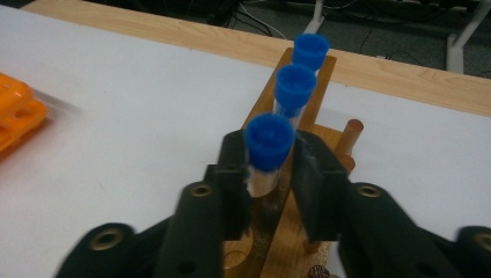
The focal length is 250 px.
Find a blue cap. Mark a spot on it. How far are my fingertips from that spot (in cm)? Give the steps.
Where the fingertips would meet: pixel (265, 153), depth ≈ 11.2 cm
Blue cap: pixel (270, 132), depth ≈ 8.1 cm
Forward = object depth - fingertip depth = 8.1 - 11.2 = -3.1 cm
Right of the fingertips ≈ -0.1 cm
Down from the fingertips ≈ -0.8 cm
Distance = √(forward² + right² + down²) = √((-3.1)² + (-0.1)² + (-0.8)²) = 3.2 cm
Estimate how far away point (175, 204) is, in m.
0.198
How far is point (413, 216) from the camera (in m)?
0.187
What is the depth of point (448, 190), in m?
0.198
